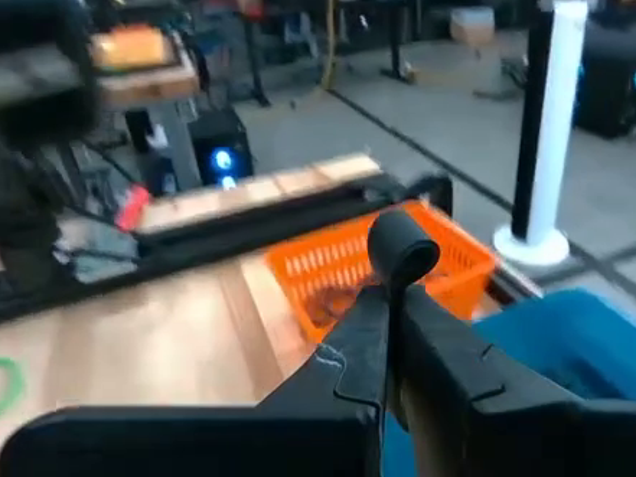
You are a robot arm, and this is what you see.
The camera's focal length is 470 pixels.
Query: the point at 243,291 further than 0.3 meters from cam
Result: yes
